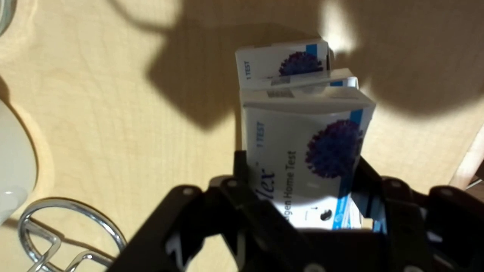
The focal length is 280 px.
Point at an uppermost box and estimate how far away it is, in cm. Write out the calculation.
Position in the image: (288, 59)
Edge pixels: (237, 69), (329, 57)
Size in the image = sqrt((329 - 237)**2 + (69 - 57)**2) = 93 px
Actual size ~ 6.6 cm
Distance = focal length * actual size / size in the image = 280 * 6.6 / 93 = 19.9 cm
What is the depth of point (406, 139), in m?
0.243
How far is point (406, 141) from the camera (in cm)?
24.4
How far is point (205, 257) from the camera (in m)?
0.334
